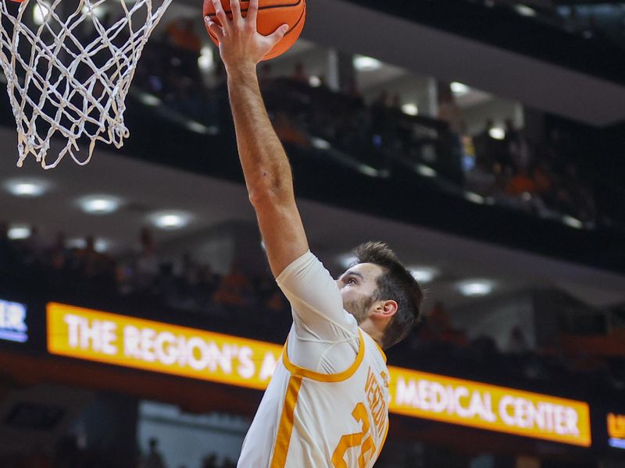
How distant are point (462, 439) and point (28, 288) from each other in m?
5.26

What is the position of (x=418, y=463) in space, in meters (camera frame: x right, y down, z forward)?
(1.22, 2.66, 13.62)

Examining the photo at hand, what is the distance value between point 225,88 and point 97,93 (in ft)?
17.9

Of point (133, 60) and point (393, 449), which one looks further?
point (393, 449)

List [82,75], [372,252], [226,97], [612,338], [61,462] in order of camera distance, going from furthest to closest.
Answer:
[612,338] → [226,97] → [61,462] → [82,75] → [372,252]

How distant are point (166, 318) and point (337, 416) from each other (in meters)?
7.93

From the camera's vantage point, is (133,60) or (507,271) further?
(507,271)

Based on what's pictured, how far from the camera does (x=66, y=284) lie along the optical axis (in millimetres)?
10312

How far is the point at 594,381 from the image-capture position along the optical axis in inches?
556

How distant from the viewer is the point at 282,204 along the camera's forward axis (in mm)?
2902

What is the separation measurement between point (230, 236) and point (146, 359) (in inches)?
225

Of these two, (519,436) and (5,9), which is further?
(519,436)

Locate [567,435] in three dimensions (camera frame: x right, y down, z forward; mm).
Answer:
(2926, 2317, 13516)

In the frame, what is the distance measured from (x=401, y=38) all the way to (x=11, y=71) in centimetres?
1145

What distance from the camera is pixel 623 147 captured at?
63.1 ft

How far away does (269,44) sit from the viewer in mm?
3012

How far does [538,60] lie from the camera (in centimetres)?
1559

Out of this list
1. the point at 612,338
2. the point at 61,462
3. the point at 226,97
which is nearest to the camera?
the point at 61,462

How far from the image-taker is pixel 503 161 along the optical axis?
15406mm

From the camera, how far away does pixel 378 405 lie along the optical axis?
10.8 ft

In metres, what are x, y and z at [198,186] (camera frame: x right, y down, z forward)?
(-1.39, -0.57, 14.33)

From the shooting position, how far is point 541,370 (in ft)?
46.2

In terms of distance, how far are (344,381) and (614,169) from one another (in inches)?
670
